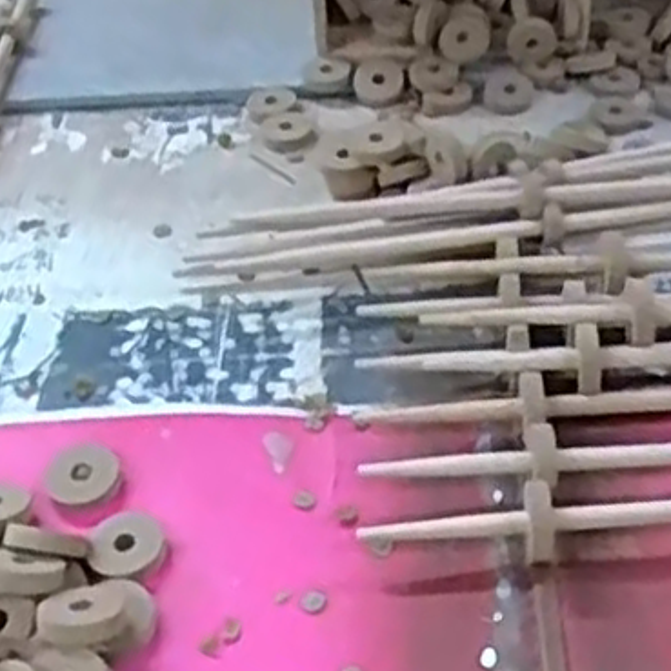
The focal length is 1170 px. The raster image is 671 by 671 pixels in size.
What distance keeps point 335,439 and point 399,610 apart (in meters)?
0.106

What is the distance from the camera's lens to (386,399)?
61.8 centimetres

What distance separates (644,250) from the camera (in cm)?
66.4

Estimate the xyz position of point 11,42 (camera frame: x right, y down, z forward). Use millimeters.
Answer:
(-239, -217, 881)

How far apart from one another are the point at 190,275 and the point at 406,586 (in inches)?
9.80

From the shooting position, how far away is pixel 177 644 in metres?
0.517

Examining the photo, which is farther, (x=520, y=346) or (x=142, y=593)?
(x=520, y=346)

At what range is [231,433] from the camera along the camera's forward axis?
1.974ft

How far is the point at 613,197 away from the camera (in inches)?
26.50

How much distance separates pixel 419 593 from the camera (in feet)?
1.717

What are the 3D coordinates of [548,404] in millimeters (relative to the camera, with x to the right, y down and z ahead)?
(104, 34, 566)

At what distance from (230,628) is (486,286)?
0.807ft

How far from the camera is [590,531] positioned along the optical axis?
0.527m

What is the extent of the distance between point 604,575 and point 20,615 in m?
0.252

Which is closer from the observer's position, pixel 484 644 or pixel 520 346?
pixel 484 644

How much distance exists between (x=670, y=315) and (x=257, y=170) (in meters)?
0.316

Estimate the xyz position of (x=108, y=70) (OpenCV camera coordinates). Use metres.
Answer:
(-0.168, -0.197, 0.877)

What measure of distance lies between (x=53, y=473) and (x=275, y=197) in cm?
26.3

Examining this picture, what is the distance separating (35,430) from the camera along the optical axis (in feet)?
1.978

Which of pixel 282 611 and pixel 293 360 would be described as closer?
pixel 282 611

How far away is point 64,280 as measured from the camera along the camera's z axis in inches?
27.89
